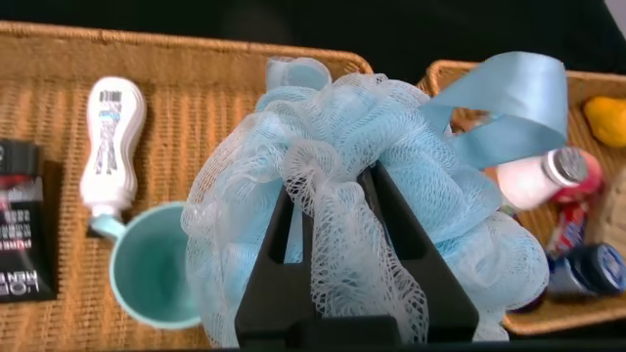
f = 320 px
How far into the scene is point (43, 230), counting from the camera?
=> Maybe 25.0 cm.
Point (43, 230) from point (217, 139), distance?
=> Around 15.9 cm.
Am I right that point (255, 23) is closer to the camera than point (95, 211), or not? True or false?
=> false
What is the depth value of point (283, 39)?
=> I'd estimate 38.2 cm.
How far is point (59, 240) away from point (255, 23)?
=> Around 30.0 cm.
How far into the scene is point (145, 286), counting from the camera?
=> Depth: 22.6 cm.
